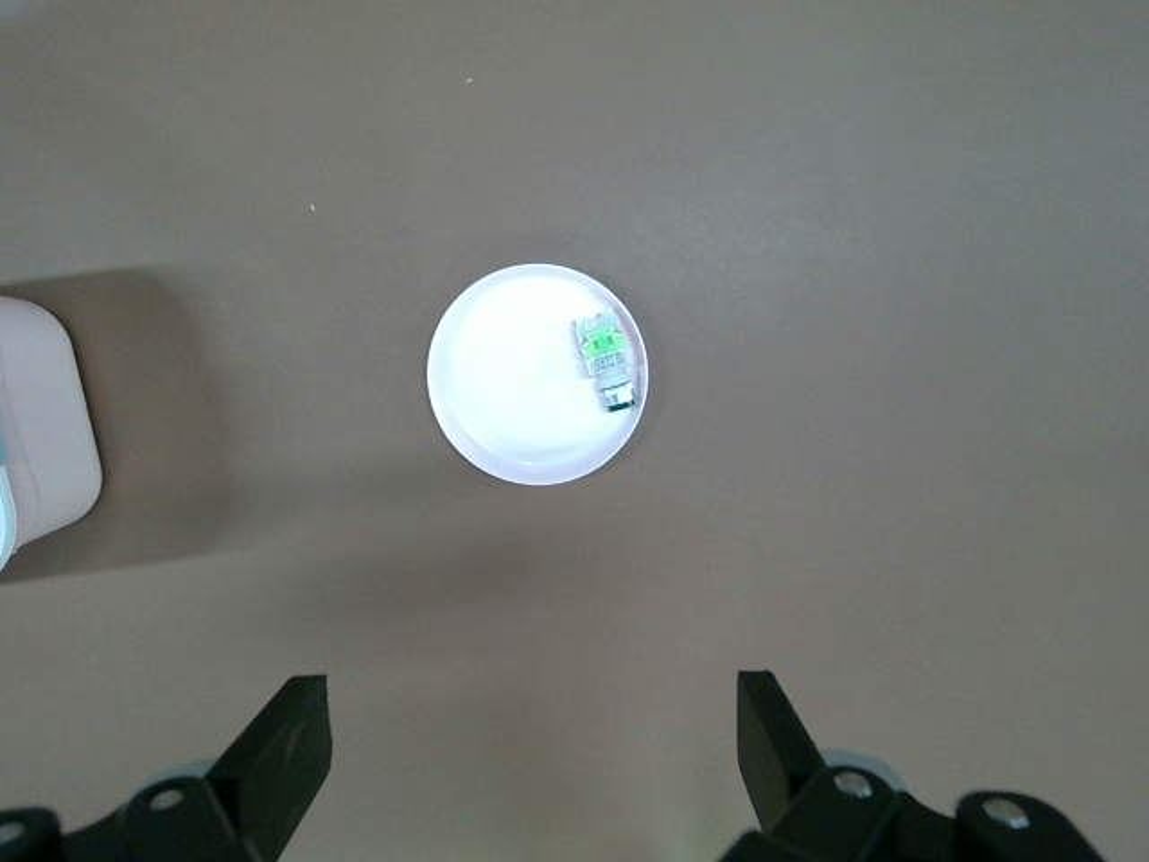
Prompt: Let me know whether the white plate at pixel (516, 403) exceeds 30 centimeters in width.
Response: no

